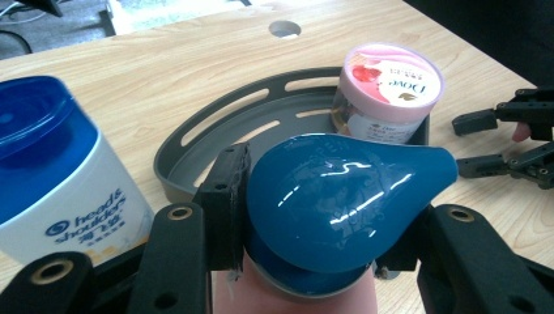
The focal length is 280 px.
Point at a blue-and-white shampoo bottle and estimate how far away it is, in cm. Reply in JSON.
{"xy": [59, 177], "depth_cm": 10.3}
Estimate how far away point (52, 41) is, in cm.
134.0
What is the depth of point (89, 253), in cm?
14.1
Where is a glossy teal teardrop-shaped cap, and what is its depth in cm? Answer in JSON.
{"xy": [340, 196], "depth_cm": 7.1}
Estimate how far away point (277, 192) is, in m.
0.074
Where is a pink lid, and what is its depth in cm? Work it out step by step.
Position in the image: (390, 81)
Edge pixels: (344, 69), (437, 97)
Span in pixels = √((437 − 344)² + (97 − 69)²) = 97 px
True span ≈ 8.8 cm
Depth = focal length × true span ÷ span in pixels = 280 × 8.8 ÷ 97 = 25.4 cm
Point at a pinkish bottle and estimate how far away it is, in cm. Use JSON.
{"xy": [294, 300], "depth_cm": 8.9}
